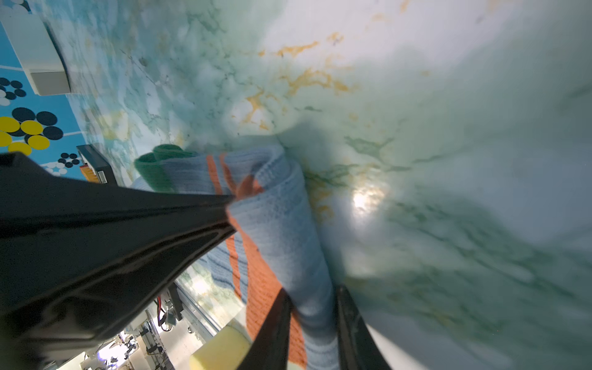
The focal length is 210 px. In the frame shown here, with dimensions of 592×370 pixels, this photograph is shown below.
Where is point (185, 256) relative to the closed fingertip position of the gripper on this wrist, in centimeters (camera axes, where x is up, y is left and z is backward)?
(1.7, 5.8, -0.3)

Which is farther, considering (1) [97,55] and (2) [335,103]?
(1) [97,55]

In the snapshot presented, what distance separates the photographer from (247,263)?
0.422 ft

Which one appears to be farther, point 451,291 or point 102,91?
point 102,91

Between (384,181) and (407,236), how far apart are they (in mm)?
19

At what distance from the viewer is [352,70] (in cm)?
6.3

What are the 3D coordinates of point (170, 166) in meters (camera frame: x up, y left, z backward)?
(0.008, 0.086, -0.126)

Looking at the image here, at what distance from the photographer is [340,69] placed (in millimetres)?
65

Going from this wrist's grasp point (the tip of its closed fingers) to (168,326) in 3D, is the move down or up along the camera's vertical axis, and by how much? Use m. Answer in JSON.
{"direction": "down", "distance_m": 0.188}

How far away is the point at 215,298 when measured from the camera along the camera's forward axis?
0.216m

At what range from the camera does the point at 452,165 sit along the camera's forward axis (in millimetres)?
55

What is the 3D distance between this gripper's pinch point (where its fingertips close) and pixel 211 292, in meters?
0.175

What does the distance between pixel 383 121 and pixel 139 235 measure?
0.296ft

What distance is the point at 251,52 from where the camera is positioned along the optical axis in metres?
0.086

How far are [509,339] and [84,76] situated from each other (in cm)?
44.9

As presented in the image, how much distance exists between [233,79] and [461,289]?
4.61 inches

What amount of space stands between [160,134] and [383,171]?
0.187 metres

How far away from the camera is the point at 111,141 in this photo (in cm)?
29.2

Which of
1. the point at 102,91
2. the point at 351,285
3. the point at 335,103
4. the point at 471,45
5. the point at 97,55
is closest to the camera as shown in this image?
the point at 471,45

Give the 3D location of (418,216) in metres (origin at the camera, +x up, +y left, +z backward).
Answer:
(-0.011, -0.033, -0.065)

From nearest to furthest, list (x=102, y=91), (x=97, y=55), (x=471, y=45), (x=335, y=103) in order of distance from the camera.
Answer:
(x=471, y=45) → (x=335, y=103) → (x=97, y=55) → (x=102, y=91)

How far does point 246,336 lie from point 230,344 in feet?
0.052

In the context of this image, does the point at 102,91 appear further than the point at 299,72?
Yes

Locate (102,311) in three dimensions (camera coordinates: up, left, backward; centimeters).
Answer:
(-5.0, 8.5, -8.4)

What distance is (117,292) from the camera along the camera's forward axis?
89mm

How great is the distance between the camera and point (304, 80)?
74 millimetres

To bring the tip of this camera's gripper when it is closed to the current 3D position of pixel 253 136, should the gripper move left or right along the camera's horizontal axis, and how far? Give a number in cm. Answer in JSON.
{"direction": "left", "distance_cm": 2.7}
